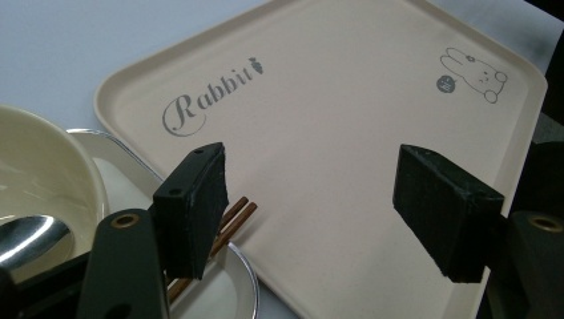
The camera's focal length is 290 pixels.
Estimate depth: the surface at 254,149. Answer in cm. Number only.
19.9

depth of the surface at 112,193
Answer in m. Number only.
0.165

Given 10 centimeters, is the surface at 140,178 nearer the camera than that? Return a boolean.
False

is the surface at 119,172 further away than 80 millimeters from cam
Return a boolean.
True

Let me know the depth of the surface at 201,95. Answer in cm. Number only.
21.5

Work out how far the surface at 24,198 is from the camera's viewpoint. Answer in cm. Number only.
13.4

